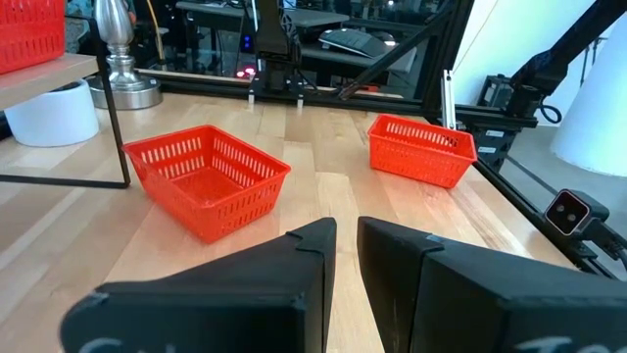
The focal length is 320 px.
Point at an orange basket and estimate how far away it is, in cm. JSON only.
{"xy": [212, 179], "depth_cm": 40.9}
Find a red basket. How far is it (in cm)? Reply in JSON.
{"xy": [31, 18], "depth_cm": 23.7}
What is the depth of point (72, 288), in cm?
24.8
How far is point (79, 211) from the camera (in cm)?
32.7
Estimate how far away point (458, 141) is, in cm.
51.9
